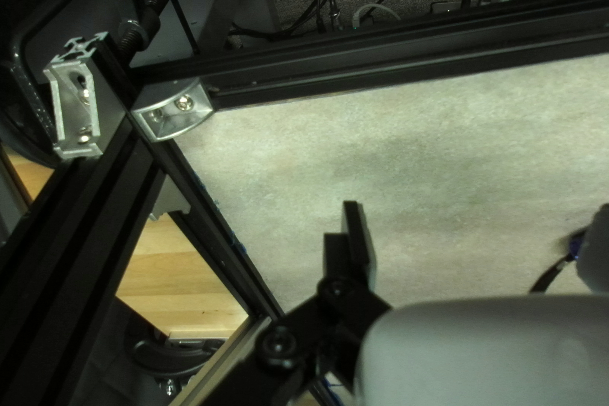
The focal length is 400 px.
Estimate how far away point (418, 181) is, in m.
0.230
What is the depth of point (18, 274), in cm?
13.4
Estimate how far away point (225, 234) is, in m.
0.275
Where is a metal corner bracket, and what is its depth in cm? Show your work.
Location: (173, 111)
Endpoints: (137, 121), (206, 91)
Span in pixels = sqrt((206 - 137)^2 + (121 - 91)^2) = 75 px
True span: about 3.4 cm
Depth = focal length * true span / span in pixels = 400 * 3.4 / 75 = 18.1 cm
